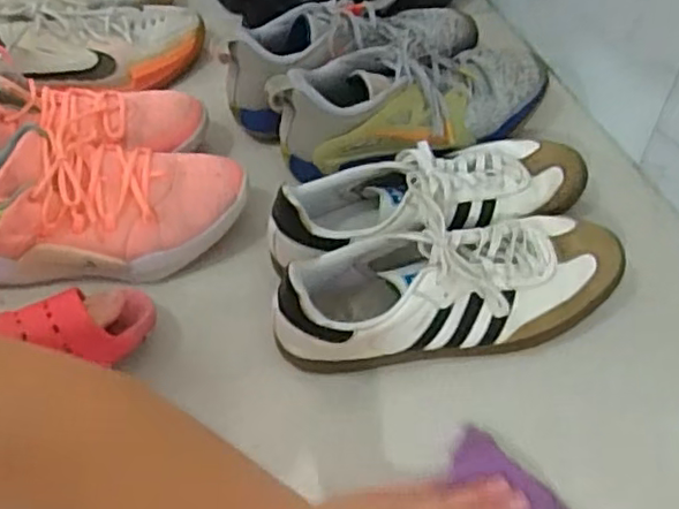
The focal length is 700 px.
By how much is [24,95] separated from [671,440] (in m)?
0.661

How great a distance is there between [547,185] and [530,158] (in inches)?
1.72

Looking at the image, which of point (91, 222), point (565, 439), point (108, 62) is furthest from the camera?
point (108, 62)

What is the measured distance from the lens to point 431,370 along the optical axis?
0.624 m

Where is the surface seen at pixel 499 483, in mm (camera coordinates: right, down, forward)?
(119, 170, 536)

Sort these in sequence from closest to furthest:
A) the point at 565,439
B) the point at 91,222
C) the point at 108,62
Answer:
1. the point at 565,439
2. the point at 91,222
3. the point at 108,62

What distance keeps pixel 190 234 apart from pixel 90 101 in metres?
0.204

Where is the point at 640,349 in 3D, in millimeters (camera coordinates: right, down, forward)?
(255, 80, 609)

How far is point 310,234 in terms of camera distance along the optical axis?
61.5 centimetres

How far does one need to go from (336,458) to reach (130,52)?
555 millimetres

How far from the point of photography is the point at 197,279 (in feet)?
2.248

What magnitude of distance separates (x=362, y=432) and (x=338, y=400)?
0.111 ft

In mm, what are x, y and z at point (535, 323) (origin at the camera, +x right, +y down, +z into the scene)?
(163, 57, 593)

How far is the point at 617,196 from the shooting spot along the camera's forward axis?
71.5 cm

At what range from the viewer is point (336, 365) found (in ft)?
1.973

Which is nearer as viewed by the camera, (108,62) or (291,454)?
(291,454)

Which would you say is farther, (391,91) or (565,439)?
(391,91)

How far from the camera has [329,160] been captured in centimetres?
70.5

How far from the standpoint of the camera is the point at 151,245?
668 mm

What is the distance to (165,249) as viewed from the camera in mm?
671

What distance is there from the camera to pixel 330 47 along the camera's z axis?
731 mm

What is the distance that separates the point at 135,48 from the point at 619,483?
27.85 inches

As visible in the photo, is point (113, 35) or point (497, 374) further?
point (113, 35)
